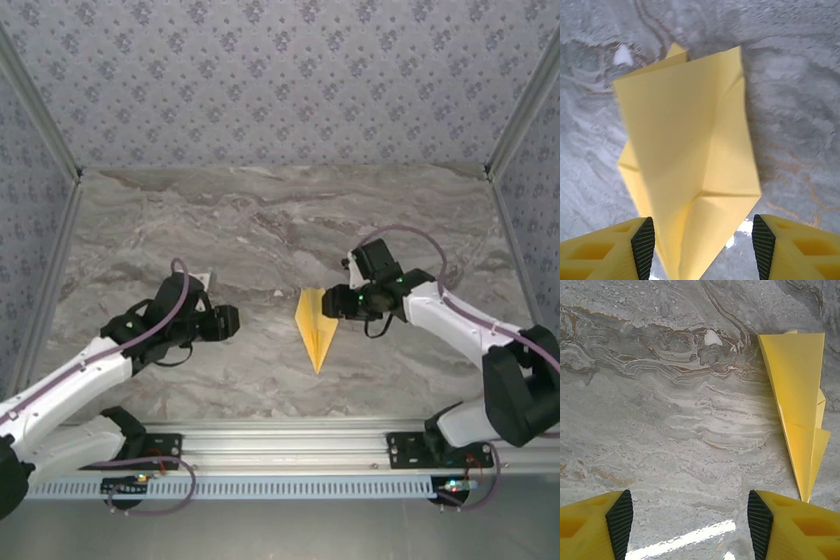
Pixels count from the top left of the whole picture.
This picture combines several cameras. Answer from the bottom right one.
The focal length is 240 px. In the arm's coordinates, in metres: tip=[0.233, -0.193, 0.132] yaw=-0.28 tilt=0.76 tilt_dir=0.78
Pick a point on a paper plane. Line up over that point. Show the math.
Paper plane: at (797, 401)
Going straight down, the gripper lands at: (631, 481)
Error right in the picture ≈ 0.167 m
Error up in the picture ≈ 0.078 m
Picture right, in the arm's axes = (cos(yaw), sin(yaw)) = (cos(-0.28), sin(-0.28)) = (0.961, -0.276)
Picture up, in the arm's axes = (-sin(yaw), cos(yaw)) = (0.276, 0.961)
Move = error right × picture right + error up × picture up = 0.167 × (0.961, -0.276) + 0.078 × (0.276, 0.961) = (0.182, 0.029) m
Goal = tip + move = (0.233, -0.193) + (0.182, 0.029) = (0.415, -0.164) m
Length of the move = √(0.182² + 0.029²) = 0.184 m
Lined up to begin with (within 0.02 m)? 0.184 ≥ 0.02, so no
